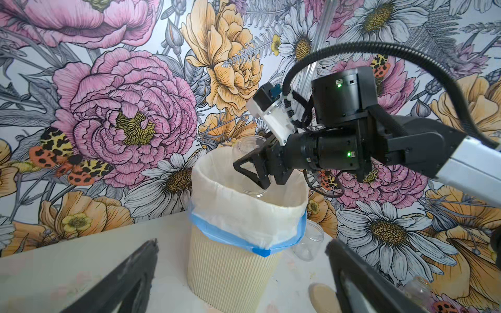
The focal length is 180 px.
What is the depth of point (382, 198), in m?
0.680
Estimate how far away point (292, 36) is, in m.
0.742
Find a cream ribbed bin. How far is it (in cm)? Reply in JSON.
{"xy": [230, 274], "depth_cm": 36.1}
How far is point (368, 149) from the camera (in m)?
0.237
